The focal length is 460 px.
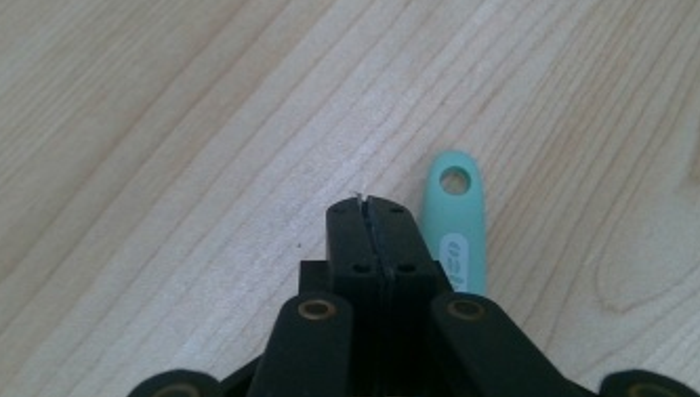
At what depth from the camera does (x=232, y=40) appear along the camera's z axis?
132mm

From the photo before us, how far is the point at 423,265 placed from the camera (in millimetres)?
80

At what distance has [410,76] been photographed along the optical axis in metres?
0.129

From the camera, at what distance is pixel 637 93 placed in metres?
0.128

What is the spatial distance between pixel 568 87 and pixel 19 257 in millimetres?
159

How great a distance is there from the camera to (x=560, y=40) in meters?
0.131

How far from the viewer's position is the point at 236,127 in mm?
127

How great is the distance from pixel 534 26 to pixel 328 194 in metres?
0.075

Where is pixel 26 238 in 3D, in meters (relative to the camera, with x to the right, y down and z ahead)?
(-0.091, 0.011, 0.121)

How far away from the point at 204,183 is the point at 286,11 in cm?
5.6

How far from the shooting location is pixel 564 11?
13.3 centimetres

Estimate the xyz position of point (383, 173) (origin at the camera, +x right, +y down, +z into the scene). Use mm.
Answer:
(9, -7, 124)

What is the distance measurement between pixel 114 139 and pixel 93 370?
2.51 inches

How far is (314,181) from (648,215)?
0.284ft

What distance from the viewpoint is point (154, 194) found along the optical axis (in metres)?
0.123

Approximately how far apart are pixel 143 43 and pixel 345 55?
6.0 cm

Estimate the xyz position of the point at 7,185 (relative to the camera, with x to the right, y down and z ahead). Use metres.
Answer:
(-0.099, -0.004, 0.124)

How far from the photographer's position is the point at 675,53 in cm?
13.0
